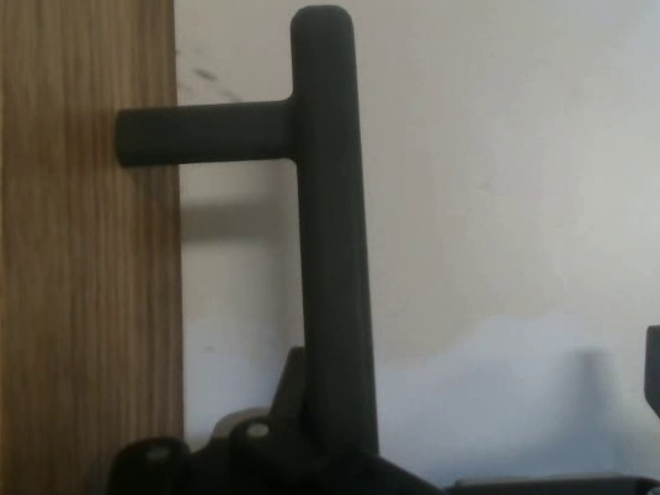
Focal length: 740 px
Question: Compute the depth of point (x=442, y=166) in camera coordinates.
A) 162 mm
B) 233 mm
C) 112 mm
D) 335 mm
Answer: B

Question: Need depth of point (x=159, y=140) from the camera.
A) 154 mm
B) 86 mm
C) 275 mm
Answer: A

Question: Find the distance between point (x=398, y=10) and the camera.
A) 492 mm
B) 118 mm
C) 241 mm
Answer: C

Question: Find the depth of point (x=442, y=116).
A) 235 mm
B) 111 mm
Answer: A

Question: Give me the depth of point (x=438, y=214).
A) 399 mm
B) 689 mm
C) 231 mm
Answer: C

